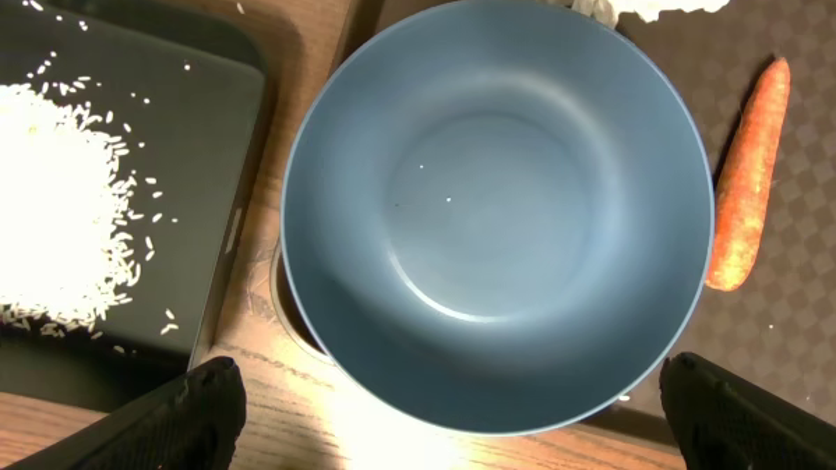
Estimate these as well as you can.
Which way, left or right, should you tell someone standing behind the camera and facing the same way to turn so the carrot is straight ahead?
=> right
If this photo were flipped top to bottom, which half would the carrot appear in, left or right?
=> right
